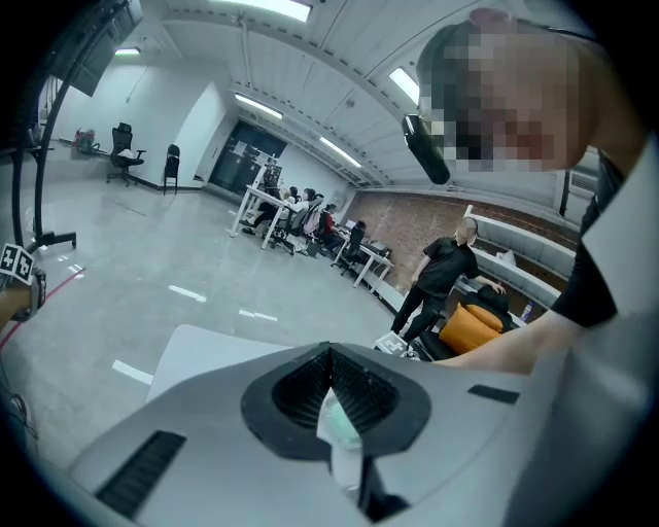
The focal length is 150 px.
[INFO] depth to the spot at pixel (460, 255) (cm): 124
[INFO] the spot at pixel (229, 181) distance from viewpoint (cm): 397
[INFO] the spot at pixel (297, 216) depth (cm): 246
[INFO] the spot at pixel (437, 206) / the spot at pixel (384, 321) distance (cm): 247
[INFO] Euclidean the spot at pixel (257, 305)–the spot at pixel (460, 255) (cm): 189
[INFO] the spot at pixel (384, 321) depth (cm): 218
